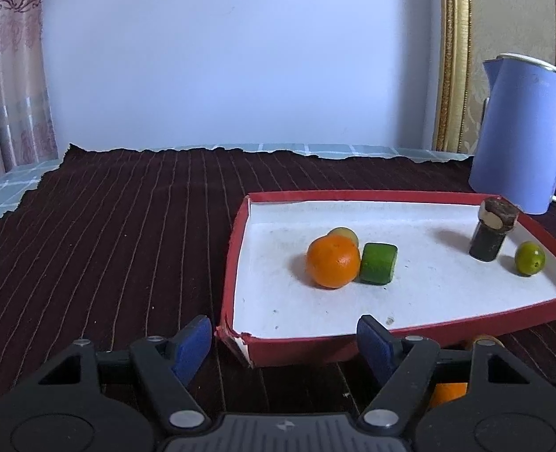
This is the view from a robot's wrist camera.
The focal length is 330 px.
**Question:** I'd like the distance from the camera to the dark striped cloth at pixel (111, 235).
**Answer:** Along the camera's viewing axis, the dark striped cloth at pixel (111, 235) is 12.8 inches out.

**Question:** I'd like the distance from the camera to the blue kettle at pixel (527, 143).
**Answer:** Along the camera's viewing axis, the blue kettle at pixel (527, 143) is 14.3 inches out.

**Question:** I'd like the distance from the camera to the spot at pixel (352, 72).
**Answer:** Along the camera's viewing axis, the spot at pixel (352, 72) is 30.9 inches out.

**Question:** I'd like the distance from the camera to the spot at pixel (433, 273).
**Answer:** Along the camera's viewing axis, the spot at pixel (433, 273) is 10.5 inches out.

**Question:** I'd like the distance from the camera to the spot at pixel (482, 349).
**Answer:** Along the camera's viewing axis, the spot at pixel (482, 349) is 3.2 inches out.

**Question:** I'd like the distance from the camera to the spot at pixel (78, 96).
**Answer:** Along the camera's viewing axis, the spot at pixel (78, 96) is 34.7 inches out.

